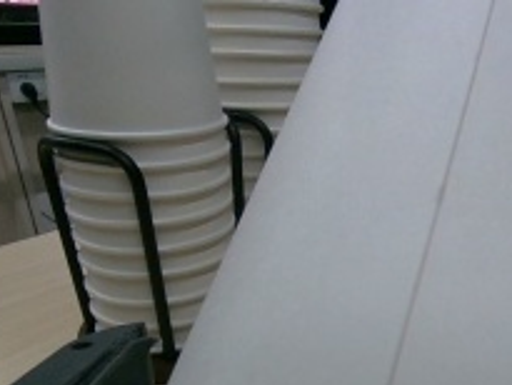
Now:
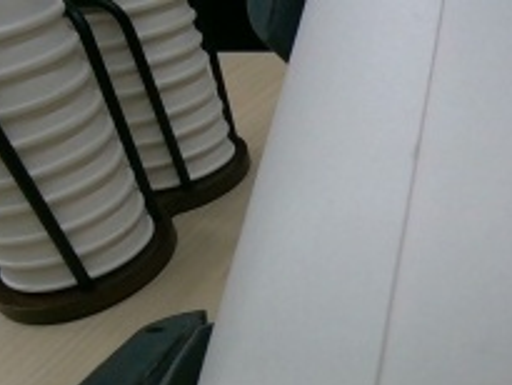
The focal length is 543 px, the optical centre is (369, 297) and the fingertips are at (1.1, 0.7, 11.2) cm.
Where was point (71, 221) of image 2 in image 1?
[176, 296]
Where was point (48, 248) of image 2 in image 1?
[149, 315]
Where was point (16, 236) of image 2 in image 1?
[125, 298]
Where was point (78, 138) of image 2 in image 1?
[205, 227]
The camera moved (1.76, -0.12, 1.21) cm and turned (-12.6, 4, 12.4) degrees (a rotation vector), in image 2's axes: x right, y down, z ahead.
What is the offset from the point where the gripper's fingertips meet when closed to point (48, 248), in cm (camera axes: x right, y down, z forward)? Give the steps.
In image 1: (149, 315)
Lens distortion: small
Corrected for the turn = (149, 315) rotated by (12.6, -4, -12.4) degrees = (98, 247)
Shift in x = 98 − 48 = 50 px
Pixels from centre = 98 − 369 = -271 px
Depth = (focal length × move right − pixels from centre × move ahead) ÷ shift = (543 × 1.76 − (-271) × 1.21) ÷ 50 = (955.68 − (-327.91)) ÷ 50 = 1283.59 ÷ 50 = 25.7 cm
Right of the camera ≈ -15.4 cm
Down from the camera ≈ -2.3 cm
From the fingertips = (right, down, depth) − fingertips = (-15.4, -2.3, 25.7) − (1.1, 0.7, 11.2) = (-16.5, -3.0, 14.5) cm
Would closing now pinch that exact spot? no
